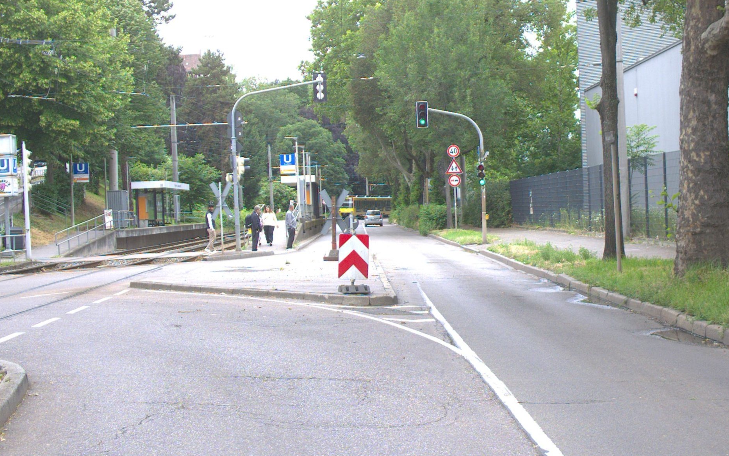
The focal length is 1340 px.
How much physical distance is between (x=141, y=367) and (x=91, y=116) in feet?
158

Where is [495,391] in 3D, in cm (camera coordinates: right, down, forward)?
(110, 137, 1126)

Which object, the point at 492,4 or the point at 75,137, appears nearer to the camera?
the point at 75,137

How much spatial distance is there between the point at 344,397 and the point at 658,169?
1226 inches

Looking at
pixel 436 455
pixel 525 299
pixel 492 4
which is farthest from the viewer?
pixel 492 4

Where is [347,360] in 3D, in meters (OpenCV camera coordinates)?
(-0.17, 1.33, 13.45)

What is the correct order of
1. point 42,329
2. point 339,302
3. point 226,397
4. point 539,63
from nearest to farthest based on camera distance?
point 226,397 < point 42,329 < point 339,302 < point 539,63

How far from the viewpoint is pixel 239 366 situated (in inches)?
507

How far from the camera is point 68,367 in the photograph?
504 inches

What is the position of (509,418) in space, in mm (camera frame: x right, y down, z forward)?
(1063, 1387, 9840)

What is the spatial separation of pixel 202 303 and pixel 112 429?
40.0 feet

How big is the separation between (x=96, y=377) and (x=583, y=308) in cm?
1106

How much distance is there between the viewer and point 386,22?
249 feet

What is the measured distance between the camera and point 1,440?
28.1 feet

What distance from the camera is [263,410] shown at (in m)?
10.1

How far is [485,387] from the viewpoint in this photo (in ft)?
38.0

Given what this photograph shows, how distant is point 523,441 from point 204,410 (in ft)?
8.92

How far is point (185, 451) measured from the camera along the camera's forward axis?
834cm

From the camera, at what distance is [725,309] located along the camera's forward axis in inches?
657

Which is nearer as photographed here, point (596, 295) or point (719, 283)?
point (719, 283)

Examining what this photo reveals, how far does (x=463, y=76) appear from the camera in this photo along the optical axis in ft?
218

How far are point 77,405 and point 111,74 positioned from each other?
51484mm

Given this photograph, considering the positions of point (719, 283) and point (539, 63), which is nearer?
point (719, 283)
